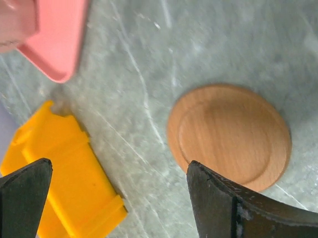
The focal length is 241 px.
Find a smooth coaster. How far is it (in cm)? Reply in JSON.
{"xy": [229, 136], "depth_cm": 17.0}
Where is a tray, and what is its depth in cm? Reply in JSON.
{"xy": [59, 45], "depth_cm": 25.9}
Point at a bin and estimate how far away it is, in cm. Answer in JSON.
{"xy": [65, 189], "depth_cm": 25.9}
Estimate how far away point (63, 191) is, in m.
0.257
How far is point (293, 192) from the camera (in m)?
0.165
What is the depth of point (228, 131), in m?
0.169
